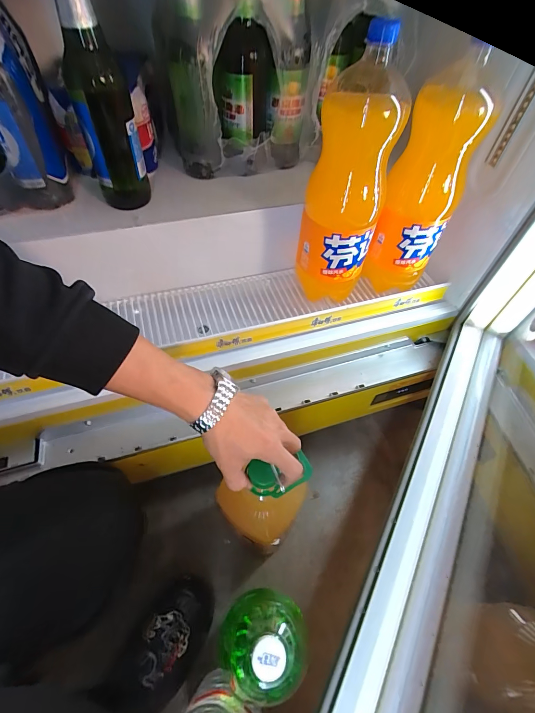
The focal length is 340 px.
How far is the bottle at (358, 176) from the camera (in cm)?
46.8
